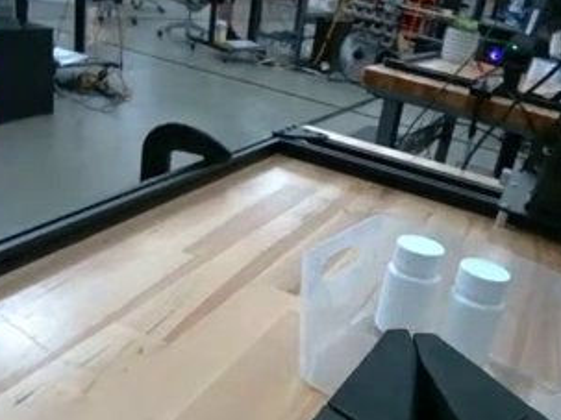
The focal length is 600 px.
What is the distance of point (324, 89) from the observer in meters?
5.267

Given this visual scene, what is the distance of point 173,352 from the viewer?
1.317 feet

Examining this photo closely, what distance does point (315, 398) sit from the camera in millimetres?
372

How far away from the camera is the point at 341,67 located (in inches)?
195.91

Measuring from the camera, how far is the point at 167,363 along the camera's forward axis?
389mm

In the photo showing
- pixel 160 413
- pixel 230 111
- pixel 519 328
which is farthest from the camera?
pixel 230 111

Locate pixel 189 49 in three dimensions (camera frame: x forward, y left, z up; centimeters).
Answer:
(588.1, 81.4, 148.6)

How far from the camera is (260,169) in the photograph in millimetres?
778

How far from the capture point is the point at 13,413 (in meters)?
0.335

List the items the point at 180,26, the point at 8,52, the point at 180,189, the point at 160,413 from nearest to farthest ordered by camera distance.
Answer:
the point at 160,413 < the point at 180,189 < the point at 8,52 < the point at 180,26

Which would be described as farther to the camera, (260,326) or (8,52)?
(8,52)

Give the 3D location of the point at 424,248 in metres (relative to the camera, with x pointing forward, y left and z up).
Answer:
(0.422, -0.104, -0.028)

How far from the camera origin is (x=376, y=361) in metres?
0.088

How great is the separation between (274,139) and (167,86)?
421.2 cm

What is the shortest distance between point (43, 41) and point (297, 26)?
2151mm

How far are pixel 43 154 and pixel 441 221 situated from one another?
2857 millimetres

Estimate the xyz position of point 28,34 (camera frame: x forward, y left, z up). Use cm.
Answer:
(355.2, 134.8, 94.6)

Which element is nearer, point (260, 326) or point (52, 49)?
point (260, 326)

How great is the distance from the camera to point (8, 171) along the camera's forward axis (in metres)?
2.932

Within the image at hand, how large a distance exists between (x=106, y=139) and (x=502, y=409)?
364.6 centimetres

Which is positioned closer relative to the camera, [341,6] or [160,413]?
[160,413]

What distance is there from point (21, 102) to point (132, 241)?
11.150 ft

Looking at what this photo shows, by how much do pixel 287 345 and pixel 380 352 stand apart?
1.113ft
